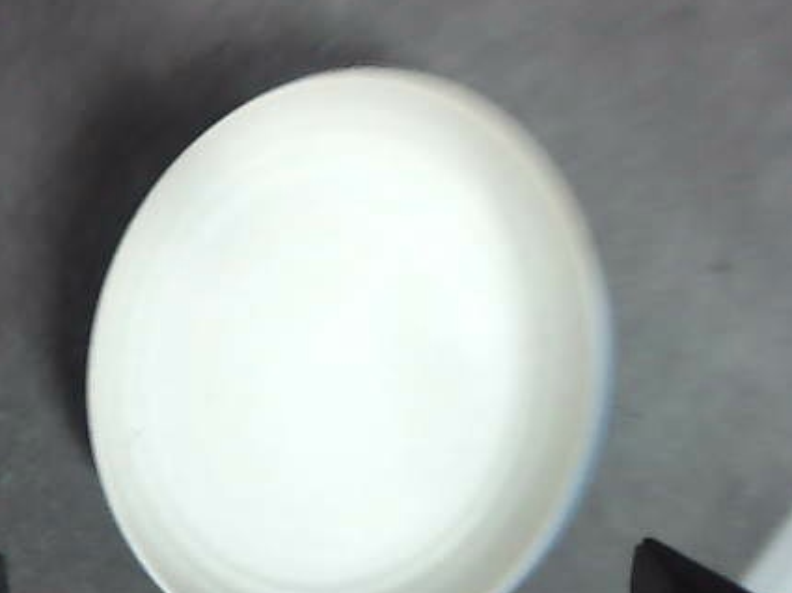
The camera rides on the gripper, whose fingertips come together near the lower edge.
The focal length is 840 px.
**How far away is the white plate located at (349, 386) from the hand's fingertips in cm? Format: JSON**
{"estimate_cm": 20.0}

